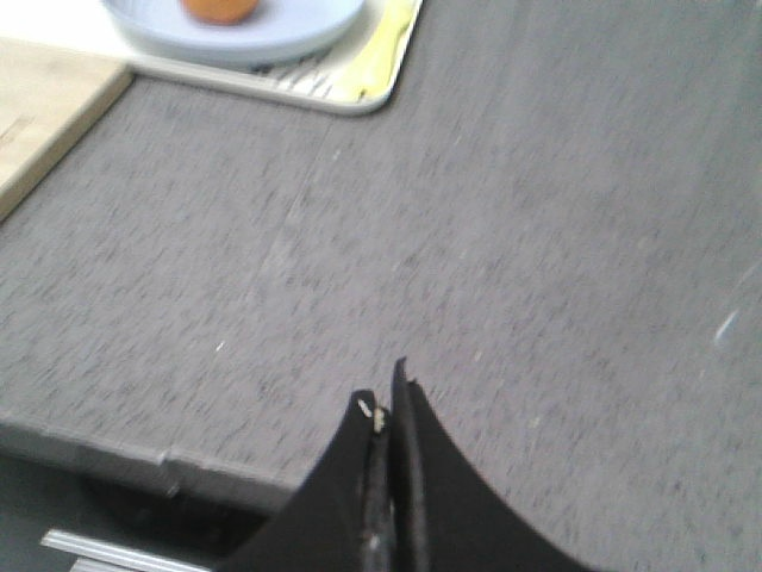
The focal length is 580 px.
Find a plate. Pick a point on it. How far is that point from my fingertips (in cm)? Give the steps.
Where the fingertips would meet: at (392, 433), depth ≈ 11.7 cm
Plate: at (279, 20), depth ≈ 52.7 cm
Ahead = object depth - fingertip depth = 52.7 - 11.7 = 41.0 cm
Right of the fingertips ≈ -9.0 cm
Down from the fingertips ≈ -25.6 cm
Straight-line distance = √(ahead² + right² + down²) = √(41.0² + (-9.0)² + (-25.6)²) = 49.2 cm
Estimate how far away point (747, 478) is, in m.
0.280
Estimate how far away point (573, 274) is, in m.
0.359
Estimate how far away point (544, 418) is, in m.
0.292
